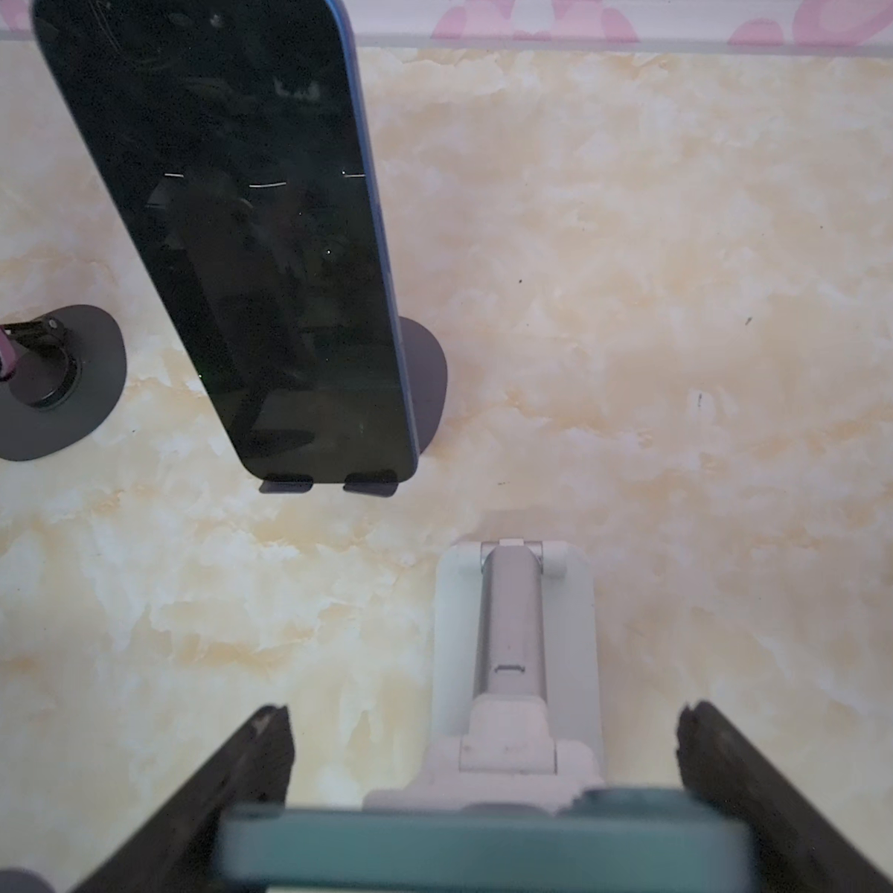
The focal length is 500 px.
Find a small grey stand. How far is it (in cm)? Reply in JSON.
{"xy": [62, 388], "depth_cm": 26.1}
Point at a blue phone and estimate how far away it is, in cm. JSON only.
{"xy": [211, 94], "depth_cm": 11.7}
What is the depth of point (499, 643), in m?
0.16
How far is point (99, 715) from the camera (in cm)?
21.5
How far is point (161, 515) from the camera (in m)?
0.24
